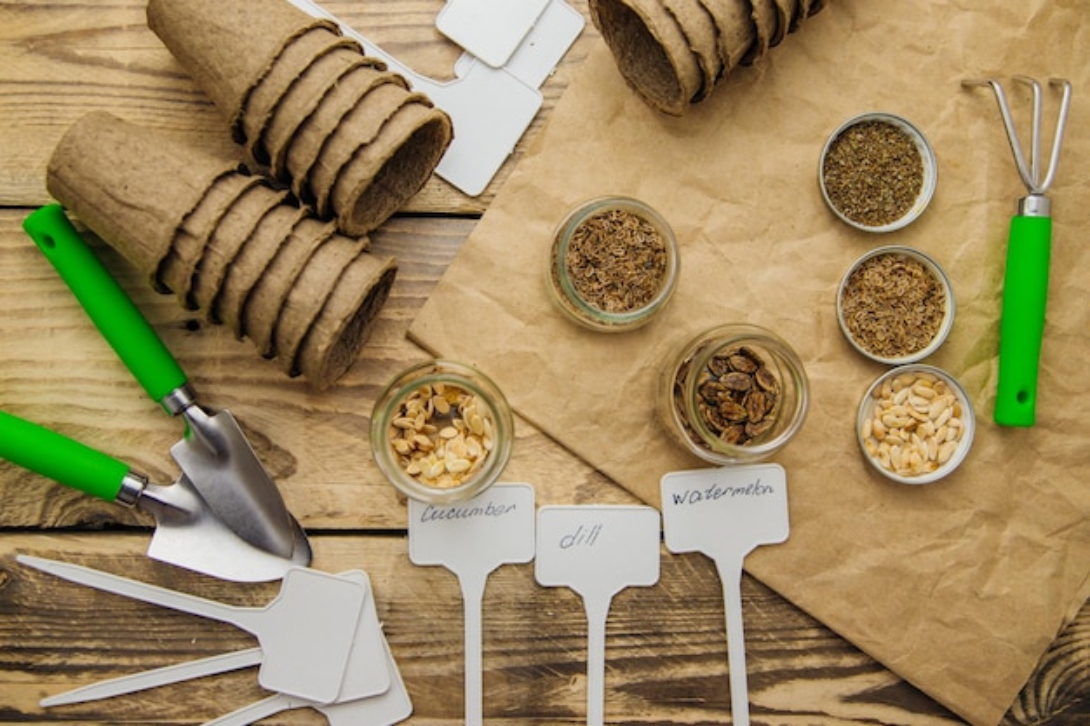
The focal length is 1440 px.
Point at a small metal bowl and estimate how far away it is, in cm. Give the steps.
Position in the image: (916, 430)
Edges: (883, 476), (948, 373)
Apparent span = sqrt((948 - 883)^2 + (476 - 373)^2) = 122 px
Actual span ≈ 5.9 cm
Distance = focal length * actual span / apparent span = 1440 * 5.9 / 122 = 69.6 cm
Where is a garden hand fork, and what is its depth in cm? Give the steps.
Position in the image: (1024, 262)
Edges: (1017, 425), (1035, 80)
Apparent span = sqrt((1035 - 1017)^2 + (425 - 80)^2) = 345 px
Actual span ≈ 16.5 cm
Distance = focal length * actual span / apparent span = 1440 * 16.5 / 345 = 68.9 cm
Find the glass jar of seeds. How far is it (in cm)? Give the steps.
Position in the image: (733, 394)
Edges: (660, 410), (807, 378)
Apparent span = sqrt((807 - 660)^2 + (410 - 378)^2) = 150 px
Actual span ≈ 7.1 cm
Distance = focal length * actual span / apparent span = 1440 * 7.1 / 150 = 68.2 cm
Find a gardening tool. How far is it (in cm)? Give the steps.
Position in the image: (173, 392)
Edges: (37, 211), (305, 563)
Apparent span = sqrt((305 - 37)^2 + (563 - 211)^2) = 442 px
Actual span ≈ 20.9 cm
Distance = focal length * actual span / apparent span = 1440 * 20.9 / 442 = 68.1 cm
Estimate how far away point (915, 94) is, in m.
0.703
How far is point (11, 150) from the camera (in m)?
0.691
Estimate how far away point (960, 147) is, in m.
0.705
